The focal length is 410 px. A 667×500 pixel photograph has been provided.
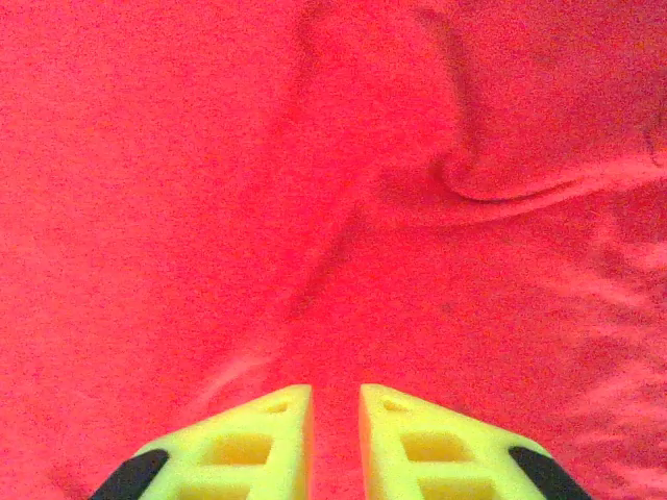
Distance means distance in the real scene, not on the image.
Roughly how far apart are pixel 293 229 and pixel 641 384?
16.7 cm

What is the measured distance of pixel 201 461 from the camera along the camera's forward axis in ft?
0.207

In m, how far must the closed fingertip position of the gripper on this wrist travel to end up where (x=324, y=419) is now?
0.140

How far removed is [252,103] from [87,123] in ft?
0.364

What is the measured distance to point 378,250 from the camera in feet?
0.640

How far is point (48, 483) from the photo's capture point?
310 millimetres

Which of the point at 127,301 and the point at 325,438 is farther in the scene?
the point at 127,301

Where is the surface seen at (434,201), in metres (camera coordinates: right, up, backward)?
(0.047, 0.022, -0.182)

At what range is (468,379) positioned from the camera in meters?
0.192

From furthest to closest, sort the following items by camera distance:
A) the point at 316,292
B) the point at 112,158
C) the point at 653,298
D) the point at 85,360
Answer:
the point at 85,360 → the point at 112,158 → the point at 316,292 → the point at 653,298

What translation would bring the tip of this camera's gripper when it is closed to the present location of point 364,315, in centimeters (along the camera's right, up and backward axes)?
(1.6, 0.4, -11.0)

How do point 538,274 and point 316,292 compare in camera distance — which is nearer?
point 538,274

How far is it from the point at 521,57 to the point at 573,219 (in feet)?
0.225

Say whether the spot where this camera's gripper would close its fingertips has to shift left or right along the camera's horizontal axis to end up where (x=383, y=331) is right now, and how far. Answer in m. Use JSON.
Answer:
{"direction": "right", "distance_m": 0.025}

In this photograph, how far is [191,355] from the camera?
0.244 m

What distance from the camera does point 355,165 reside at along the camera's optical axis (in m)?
0.192

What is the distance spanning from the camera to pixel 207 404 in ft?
0.807

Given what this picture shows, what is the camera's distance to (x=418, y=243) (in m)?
0.188

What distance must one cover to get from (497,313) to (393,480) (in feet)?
0.472

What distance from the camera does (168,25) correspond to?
8.32 inches

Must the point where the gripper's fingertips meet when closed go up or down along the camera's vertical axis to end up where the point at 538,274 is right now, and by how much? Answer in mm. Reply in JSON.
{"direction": "up", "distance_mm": 25}

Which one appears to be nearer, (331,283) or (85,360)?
(331,283)

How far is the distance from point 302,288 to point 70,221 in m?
0.162

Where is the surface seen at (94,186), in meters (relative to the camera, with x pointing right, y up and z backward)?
(-0.142, 0.039, -0.246)

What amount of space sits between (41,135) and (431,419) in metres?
0.287

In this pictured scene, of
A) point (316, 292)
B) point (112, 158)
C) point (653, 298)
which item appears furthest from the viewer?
point (112, 158)

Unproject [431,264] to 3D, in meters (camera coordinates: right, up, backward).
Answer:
(0.047, -0.006, -0.188)
